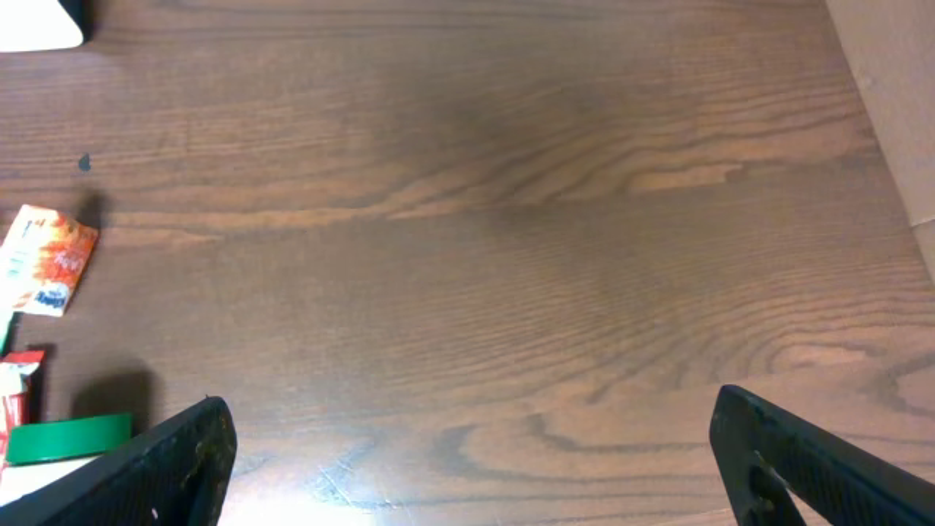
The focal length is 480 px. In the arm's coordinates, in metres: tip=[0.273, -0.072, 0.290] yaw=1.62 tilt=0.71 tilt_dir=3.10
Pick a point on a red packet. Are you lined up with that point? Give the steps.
Red packet: pixel (21, 363)
Where the gripper would land if it went straight down: (434, 406)
Error right in the picture ≈ -0.310 m
Error up in the picture ≈ 0.029 m
Picture right, in the arm's axes = (cos(yaw), sin(yaw)) = (cos(1.62), sin(1.62)) = (-0.049, 0.999)
Picture up, in the arm's axes = (-sin(yaw), cos(yaw)) = (-0.999, -0.049)
Move = error right · picture right + error up · picture up = -0.310 · (-0.049, 0.999) + 0.029 · (-0.999, -0.049) = (-0.014, -0.311) m
Goal = tip + move = (0.273, -0.072) + (-0.014, -0.311) = (0.259, -0.383) m
Distance to move = √((-0.014)² + (-0.311)²) = 0.311 m
Lined up (within 0.02 m)? 0.311 ≥ 0.02, so no
